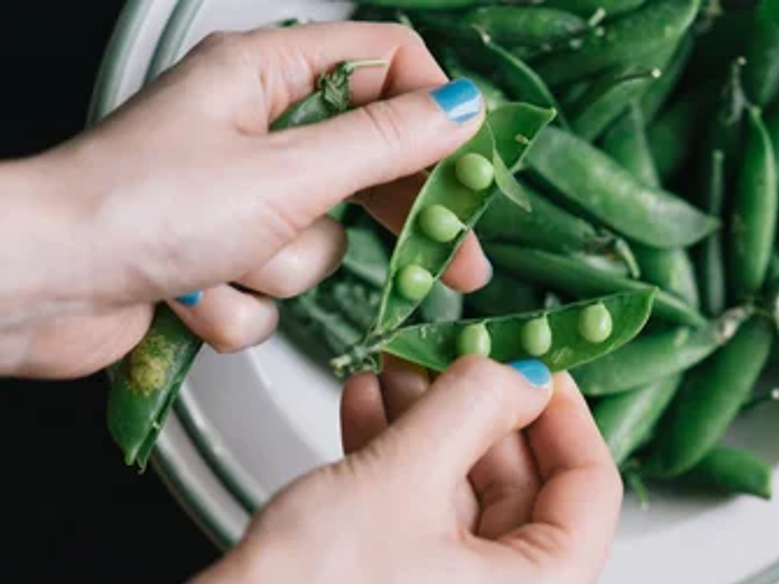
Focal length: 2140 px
Estimate the distance between the camera and the green pea pod at [515, 336]. [centimeters] Roughly is fine.
Answer: Roughly 53 centimeters.
What's your best estimate of how long the green pea pod at [515, 336] is? [centimeters] Roughly is fine.
Answer: Roughly 8 centimeters.
